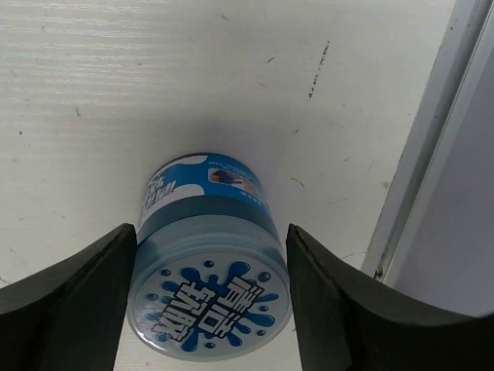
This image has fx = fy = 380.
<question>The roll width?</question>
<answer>It's about 5.6 cm across.</answer>
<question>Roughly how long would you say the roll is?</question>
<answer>Around 9.1 cm, longest side.</answer>
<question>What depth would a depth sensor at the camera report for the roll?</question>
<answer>The camera is 13.8 cm from the roll.</answer>
